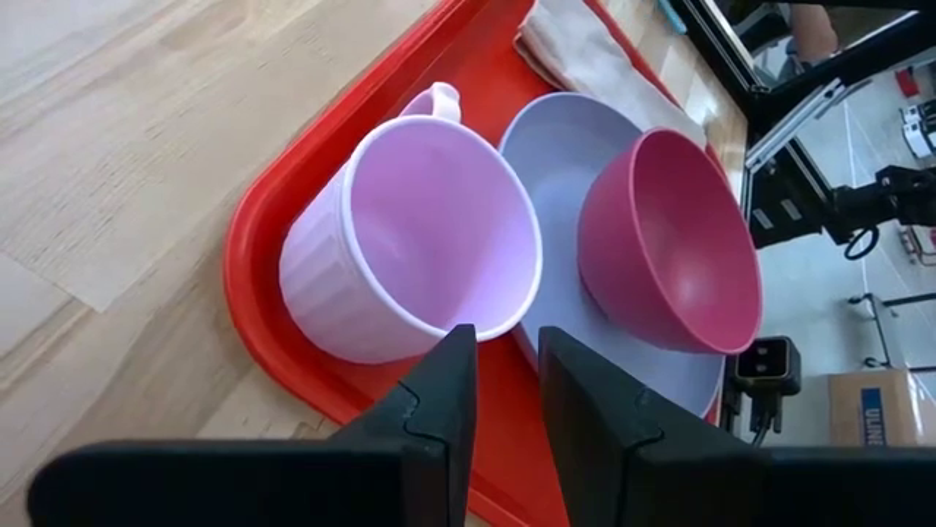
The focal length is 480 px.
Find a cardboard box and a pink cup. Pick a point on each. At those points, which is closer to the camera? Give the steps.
Cardboard box: pixel (882, 401), depth: about 269.0 cm
Pink cup: pixel (411, 261), depth: about 24.9 cm
Comparison: 24.9 < 269.0
Closer: pink cup
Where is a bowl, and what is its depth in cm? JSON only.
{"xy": [667, 258], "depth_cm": 36.8}
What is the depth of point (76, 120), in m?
0.192
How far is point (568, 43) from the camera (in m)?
0.409
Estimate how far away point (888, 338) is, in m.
3.419
